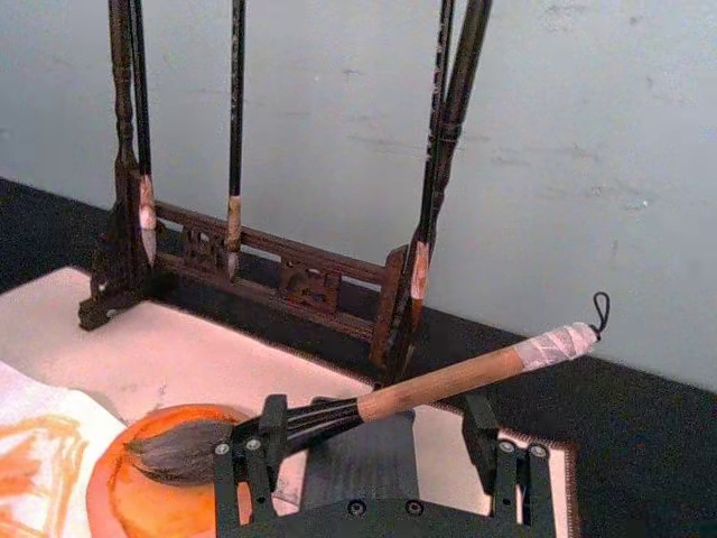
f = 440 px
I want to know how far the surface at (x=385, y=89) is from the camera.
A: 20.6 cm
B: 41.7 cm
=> B
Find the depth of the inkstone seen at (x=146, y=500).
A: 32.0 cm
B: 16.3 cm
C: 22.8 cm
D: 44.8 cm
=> C
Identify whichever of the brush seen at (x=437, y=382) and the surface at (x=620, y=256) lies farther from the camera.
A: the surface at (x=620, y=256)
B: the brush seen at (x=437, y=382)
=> A
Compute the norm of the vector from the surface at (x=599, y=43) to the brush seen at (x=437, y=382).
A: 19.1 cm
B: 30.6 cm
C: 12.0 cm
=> B
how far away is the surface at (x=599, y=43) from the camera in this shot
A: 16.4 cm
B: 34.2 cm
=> B
